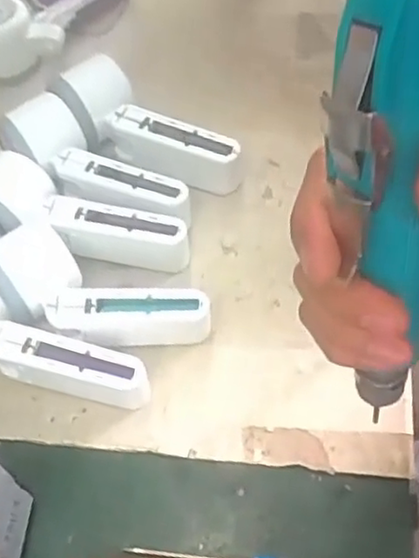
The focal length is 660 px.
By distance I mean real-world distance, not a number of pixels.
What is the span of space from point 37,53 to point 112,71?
103mm

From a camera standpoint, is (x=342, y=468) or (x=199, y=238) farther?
(x=199, y=238)

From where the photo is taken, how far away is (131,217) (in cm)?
46.1

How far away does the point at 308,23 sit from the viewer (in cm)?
62.1

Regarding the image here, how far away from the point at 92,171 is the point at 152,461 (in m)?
0.213

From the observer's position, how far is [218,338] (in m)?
0.449

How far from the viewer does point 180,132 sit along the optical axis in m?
0.505

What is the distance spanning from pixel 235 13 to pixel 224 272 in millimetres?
274

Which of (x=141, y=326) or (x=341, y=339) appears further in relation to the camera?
(x=141, y=326)

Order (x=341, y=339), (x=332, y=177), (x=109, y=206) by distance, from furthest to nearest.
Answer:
(x=109, y=206)
(x=341, y=339)
(x=332, y=177)

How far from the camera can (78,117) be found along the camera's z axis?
525mm

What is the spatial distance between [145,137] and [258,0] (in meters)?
0.206

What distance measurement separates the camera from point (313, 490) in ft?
1.275

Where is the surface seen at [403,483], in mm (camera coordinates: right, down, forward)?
(114, 120, 384)

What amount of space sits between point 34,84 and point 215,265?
267mm

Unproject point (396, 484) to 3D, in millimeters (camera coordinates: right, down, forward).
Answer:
(110, 121, 385)

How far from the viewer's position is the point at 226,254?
487 millimetres

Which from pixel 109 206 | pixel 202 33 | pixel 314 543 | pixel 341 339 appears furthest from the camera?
pixel 202 33

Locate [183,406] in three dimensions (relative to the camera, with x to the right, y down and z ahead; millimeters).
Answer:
(-17, 83, 424)

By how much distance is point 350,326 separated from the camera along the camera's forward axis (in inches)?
9.75

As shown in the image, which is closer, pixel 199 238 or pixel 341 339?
pixel 341 339

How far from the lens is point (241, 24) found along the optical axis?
618mm

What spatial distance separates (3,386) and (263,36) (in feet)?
1.258
